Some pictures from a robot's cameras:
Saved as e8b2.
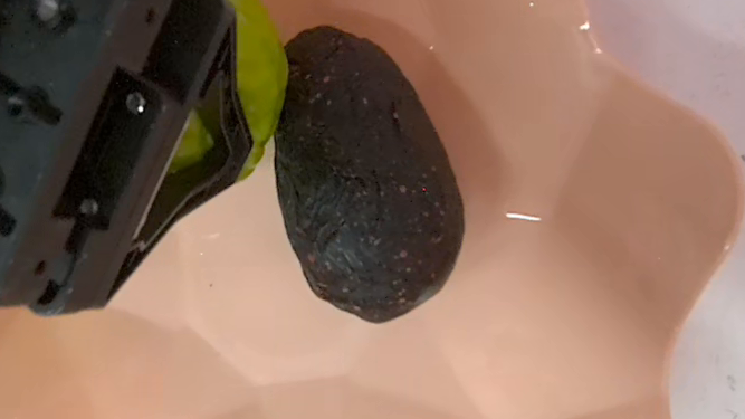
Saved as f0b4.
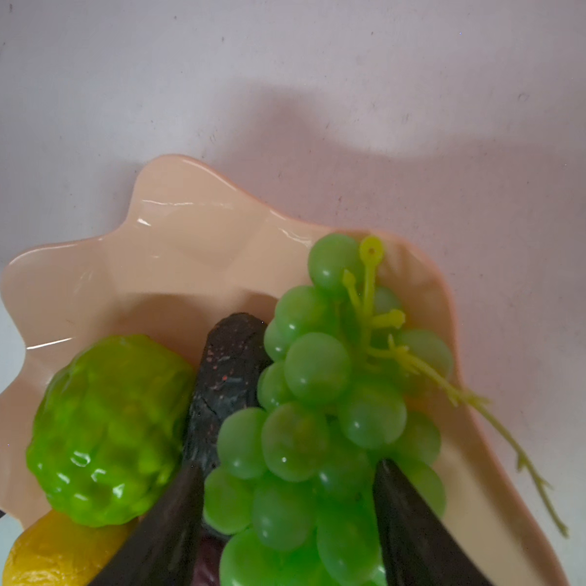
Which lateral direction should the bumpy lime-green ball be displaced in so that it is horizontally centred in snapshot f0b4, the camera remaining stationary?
right
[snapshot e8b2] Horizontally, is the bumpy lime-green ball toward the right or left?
left
